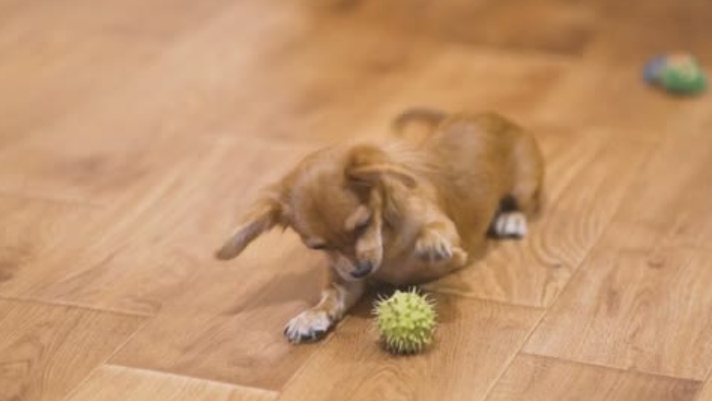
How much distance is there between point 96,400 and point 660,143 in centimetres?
136

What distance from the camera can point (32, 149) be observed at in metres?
2.90

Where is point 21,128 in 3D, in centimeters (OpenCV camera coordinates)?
(-74, -16, 301)

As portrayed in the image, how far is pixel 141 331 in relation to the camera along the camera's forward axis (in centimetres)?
220

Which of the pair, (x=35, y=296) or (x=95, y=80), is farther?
(x=95, y=80)

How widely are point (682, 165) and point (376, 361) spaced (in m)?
0.94

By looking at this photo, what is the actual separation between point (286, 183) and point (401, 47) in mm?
1363

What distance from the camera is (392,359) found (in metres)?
2.07

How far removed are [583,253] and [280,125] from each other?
2.80ft

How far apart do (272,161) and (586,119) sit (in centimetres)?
70

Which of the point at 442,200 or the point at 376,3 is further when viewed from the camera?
the point at 376,3

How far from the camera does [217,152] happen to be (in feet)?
9.36

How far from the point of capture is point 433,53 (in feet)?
11.0

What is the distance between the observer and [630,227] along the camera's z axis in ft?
8.10

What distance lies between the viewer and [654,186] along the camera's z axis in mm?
2624

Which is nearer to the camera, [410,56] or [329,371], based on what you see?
[329,371]

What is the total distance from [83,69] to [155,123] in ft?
1.38

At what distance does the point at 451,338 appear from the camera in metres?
2.13

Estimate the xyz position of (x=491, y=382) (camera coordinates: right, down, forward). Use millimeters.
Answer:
(202, 270, 2008)

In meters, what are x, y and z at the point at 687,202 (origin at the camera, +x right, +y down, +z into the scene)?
(0.63, 0.00, 2.55)

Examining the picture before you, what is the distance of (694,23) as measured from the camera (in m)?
3.44

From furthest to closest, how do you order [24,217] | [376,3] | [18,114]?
[376,3] > [18,114] > [24,217]

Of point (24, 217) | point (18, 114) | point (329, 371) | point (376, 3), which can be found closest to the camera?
point (329, 371)
